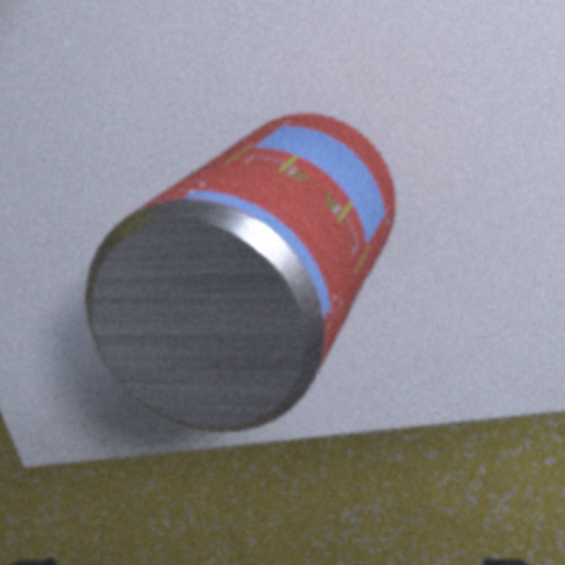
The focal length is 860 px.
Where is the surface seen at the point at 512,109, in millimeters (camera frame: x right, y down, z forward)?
(80, -60, 295)

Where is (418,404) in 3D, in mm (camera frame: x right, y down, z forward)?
(56, 50, 347)

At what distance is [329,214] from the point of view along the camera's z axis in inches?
9.40

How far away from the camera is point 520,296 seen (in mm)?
319

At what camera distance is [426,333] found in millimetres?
335

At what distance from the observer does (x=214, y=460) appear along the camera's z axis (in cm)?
126.6

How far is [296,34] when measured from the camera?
0.307m

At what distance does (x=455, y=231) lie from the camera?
0.317 m

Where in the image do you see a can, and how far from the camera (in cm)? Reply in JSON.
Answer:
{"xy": [241, 273], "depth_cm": 20.9}

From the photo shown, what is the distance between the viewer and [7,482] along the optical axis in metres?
1.401

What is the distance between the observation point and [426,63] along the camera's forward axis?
29.8 cm
